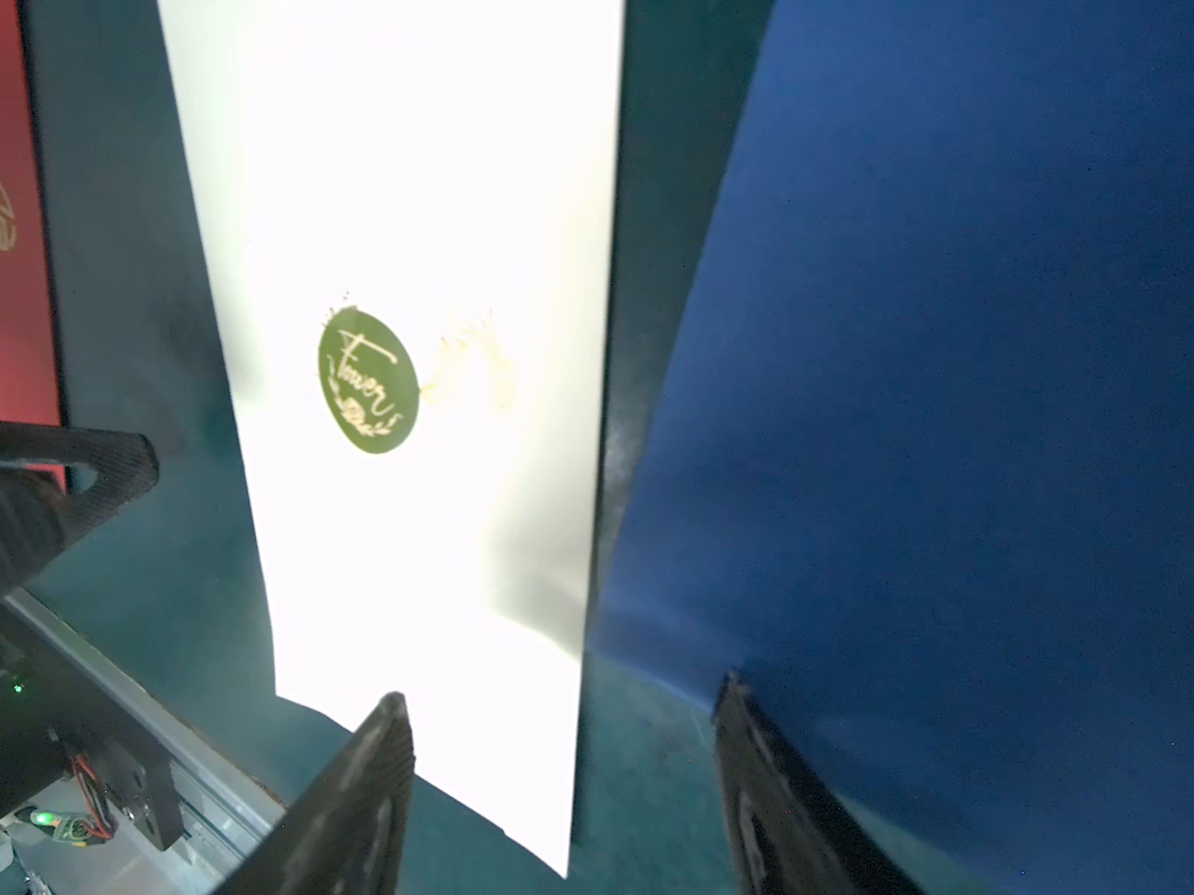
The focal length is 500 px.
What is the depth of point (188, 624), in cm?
19.1
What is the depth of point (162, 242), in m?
0.133
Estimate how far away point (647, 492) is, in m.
0.090
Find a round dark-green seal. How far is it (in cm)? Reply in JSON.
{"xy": [365, 365], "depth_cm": 11.1}
